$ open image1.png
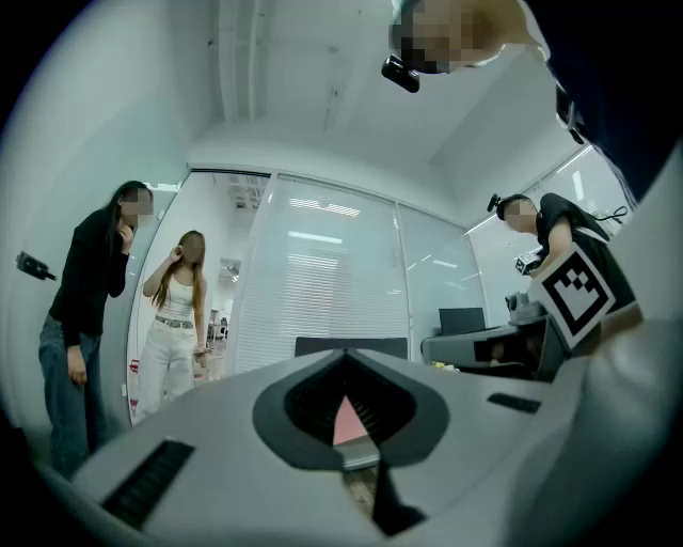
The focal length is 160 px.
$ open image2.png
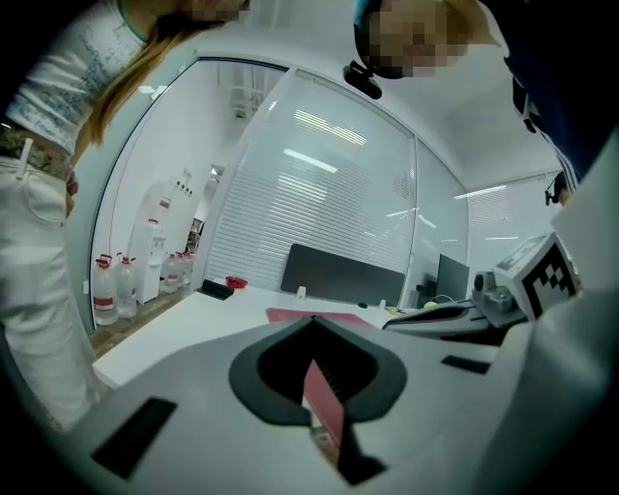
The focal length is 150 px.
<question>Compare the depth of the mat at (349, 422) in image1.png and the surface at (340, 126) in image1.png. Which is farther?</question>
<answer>Of the mat at (349, 422) in image1.png and the surface at (340, 126) in image1.png, the camera is farther from the surface at (340, 126) in image1.png.</answer>
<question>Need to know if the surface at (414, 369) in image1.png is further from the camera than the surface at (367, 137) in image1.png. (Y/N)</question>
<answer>N</answer>
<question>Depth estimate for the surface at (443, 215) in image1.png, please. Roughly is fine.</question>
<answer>In camera coordinates, the surface at (443, 215) in image1.png has a depth of 190 centimeters.</answer>
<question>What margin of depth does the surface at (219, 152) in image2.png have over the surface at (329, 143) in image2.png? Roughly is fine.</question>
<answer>The depth of the surface at (219, 152) in image2.png exceeds that of the surface at (329, 143) in image2.png by 138 centimeters.</answer>
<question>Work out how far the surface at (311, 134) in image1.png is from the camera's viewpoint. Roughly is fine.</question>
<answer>Along the camera's viewing axis, the surface at (311, 134) in image1.png is 166 centimeters out.</answer>
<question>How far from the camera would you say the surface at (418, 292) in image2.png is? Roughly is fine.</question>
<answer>The depth of the surface at (418, 292) in image2.png is 97 centimeters.</answer>
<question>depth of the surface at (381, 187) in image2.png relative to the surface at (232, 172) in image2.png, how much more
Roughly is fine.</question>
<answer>Subtracting the depth of the surface at (232, 172) in image2.png from that of the surface at (381, 187) in image2.png gives 27 centimeters.</answer>
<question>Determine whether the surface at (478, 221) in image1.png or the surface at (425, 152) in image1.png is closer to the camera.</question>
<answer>Between the surface at (478, 221) in image1.png and the surface at (425, 152) in image1.png, the one that comes first in depth is the surface at (478, 221) in image1.png.</answer>
